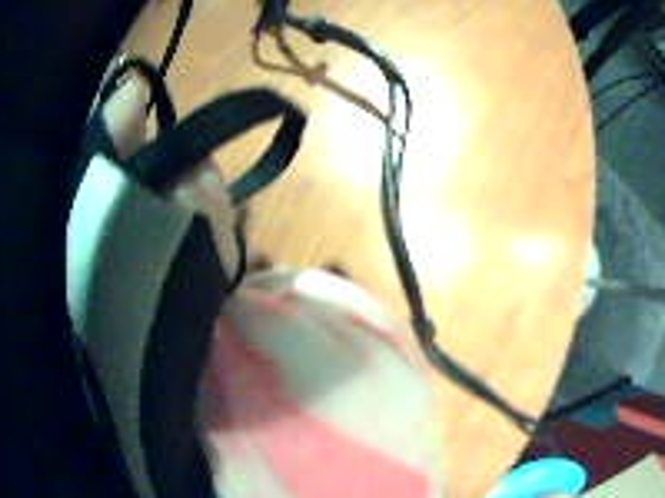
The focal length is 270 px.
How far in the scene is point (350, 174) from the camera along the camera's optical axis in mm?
124

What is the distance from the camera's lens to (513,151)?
0.375 feet

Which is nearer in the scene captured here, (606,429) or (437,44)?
(437,44)

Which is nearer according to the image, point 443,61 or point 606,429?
point 443,61

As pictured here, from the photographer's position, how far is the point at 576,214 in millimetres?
111

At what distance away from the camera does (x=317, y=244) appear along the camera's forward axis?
0.417ft

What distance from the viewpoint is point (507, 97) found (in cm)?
11.3

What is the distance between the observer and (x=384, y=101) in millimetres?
120

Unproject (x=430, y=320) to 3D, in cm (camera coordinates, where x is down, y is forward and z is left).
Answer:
(3.3, 11.8, -4.3)

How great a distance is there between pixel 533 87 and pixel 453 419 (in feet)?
0.67

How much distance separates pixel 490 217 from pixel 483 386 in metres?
0.09

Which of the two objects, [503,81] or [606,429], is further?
[606,429]

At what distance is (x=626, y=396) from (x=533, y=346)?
2.11m

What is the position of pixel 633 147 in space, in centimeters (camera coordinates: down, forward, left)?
(-74.6, 89.9, -187.7)

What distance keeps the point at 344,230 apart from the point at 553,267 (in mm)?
117

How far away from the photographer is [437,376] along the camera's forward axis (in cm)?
12.6

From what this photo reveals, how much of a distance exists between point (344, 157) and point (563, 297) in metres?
0.15

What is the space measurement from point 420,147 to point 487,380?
131mm

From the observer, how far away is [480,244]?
0.12m

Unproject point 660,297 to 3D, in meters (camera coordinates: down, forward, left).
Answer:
(0.227, 0.463, -1.178)

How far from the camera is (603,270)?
993 mm
